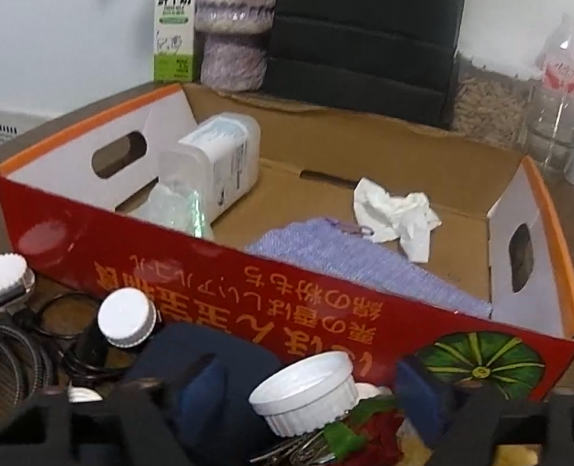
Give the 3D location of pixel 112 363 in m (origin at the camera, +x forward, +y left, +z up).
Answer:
(0.209, 0.091, -0.066)

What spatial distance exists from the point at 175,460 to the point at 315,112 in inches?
13.82

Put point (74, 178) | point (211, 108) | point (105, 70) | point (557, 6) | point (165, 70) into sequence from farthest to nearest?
1. point (105, 70)
2. point (165, 70)
3. point (557, 6)
4. point (211, 108)
5. point (74, 178)

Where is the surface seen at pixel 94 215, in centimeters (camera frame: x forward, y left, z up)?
(20.4, 9.6, 0.9)

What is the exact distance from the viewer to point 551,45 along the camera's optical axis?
0.502 m

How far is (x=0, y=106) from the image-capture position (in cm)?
108.7

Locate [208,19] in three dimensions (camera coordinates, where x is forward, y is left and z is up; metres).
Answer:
(0.598, 0.121, 0.321)

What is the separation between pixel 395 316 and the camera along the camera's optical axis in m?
0.169

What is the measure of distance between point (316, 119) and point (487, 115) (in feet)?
0.926

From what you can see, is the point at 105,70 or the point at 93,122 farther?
the point at 105,70

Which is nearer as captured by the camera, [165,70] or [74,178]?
[74,178]

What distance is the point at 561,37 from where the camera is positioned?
489 millimetres

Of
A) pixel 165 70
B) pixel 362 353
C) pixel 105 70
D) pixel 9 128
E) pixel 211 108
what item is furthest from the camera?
pixel 9 128

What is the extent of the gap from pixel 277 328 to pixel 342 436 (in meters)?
0.067

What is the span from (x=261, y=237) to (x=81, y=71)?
863 mm

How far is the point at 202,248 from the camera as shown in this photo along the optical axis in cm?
18.7

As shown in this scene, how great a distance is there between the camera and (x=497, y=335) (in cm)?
15.7

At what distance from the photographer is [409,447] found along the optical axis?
13.3cm

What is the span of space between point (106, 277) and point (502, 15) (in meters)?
0.626

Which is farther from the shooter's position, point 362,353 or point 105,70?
point 105,70

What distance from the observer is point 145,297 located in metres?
0.213

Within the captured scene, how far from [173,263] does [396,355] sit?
0.109 meters

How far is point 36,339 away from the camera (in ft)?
0.695
